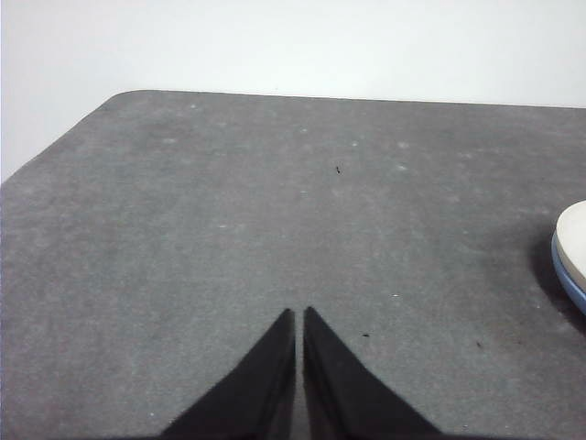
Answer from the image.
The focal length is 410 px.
Comparing the point at (380,271) with the point at (473,109), the nearer to the camera is the point at (380,271).
When the point at (512,192) and the point at (42,343) are compared by distance to the camera, the closer is the point at (42,343).
As far as I can tell, the point at (257,311) is 28 cm from the camera.
